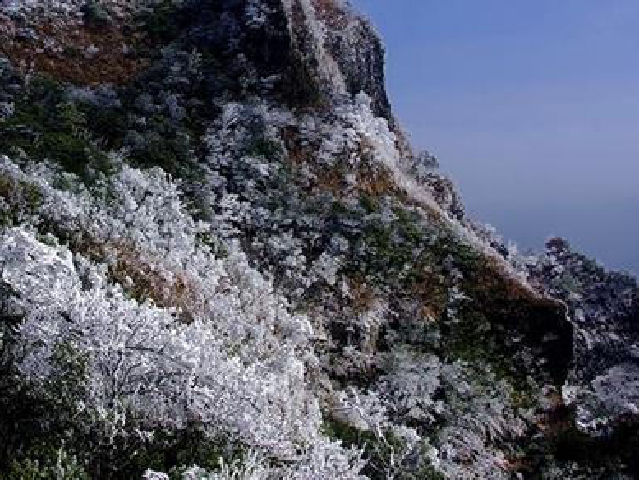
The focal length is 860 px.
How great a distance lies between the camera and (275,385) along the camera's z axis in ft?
40.6

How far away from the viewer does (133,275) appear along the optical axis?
46.5 feet

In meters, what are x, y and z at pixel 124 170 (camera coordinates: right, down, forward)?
(-4.79, -1.71, 20.66)

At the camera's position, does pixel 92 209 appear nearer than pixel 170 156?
Yes

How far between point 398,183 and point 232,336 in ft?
45.5

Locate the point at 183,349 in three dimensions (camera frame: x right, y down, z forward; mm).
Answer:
(-1684, 1350, 10473)

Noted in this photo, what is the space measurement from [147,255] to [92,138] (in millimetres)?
8825

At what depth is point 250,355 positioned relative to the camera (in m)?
14.7

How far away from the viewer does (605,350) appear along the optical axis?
3416 cm

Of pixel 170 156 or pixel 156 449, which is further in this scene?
pixel 170 156

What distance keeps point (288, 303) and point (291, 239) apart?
8.51ft

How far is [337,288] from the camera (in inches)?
865

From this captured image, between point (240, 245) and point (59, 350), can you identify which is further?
point (240, 245)

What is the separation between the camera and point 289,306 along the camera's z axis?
20.4 metres

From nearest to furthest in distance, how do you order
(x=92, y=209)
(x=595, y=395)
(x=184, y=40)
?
(x=92, y=209) → (x=595, y=395) → (x=184, y=40)

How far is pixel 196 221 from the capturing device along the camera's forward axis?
21.4 meters

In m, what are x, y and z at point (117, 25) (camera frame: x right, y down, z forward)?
(-7.51, -7.98, 31.35)

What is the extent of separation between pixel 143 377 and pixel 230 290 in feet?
26.9

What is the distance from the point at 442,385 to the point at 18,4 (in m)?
20.0

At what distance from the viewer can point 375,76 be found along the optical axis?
118 ft

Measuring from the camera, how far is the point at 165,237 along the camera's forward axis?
18.8 metres

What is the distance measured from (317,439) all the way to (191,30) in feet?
73.7

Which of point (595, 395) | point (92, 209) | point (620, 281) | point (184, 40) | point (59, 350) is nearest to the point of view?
point (59, 350)
